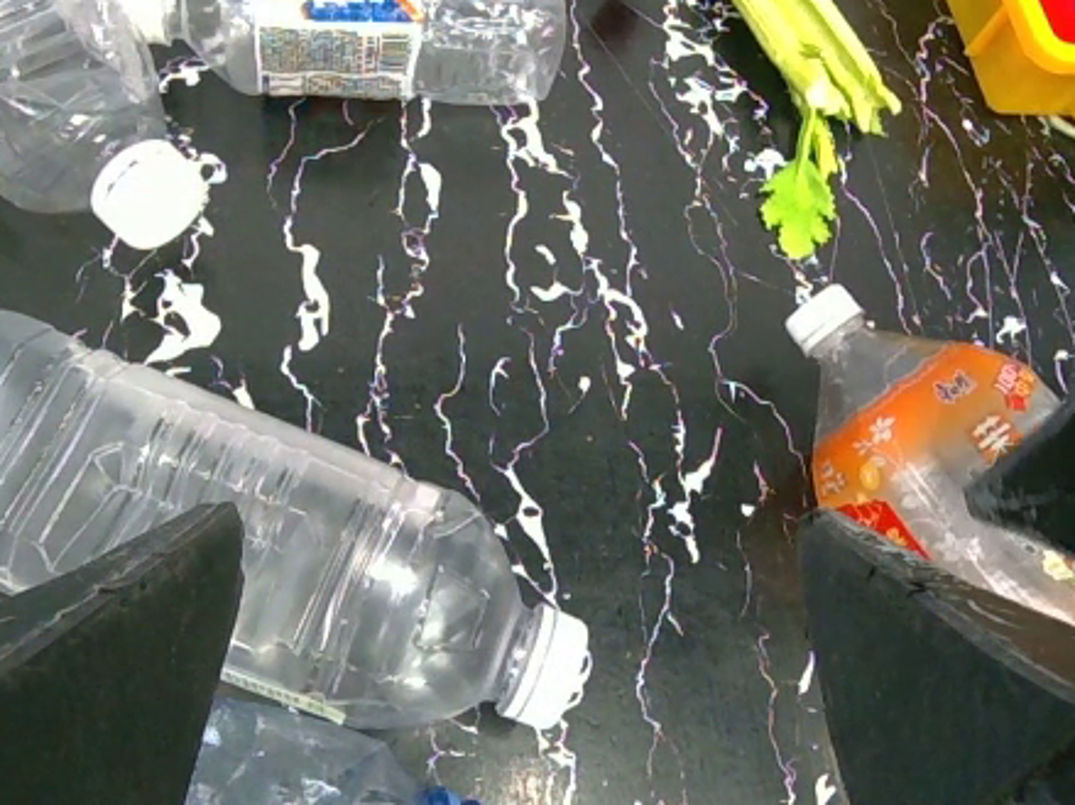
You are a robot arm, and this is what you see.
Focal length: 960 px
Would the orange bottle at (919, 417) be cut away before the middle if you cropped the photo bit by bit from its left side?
no
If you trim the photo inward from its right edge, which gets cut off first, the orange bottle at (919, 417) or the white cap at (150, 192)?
the orange bottle
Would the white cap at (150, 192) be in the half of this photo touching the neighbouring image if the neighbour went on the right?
no
